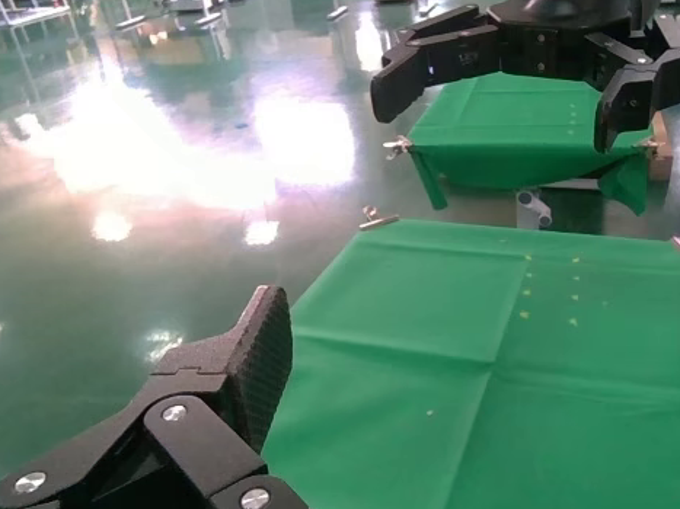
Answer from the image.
The spot at (53, 279) to the spot at (140, 86), how far in m?
2.12

Looking at this photo, what's the depth of the spot at (673, 134) in m?
2.65

Range to the spot at (639, 479) in m?
0.61

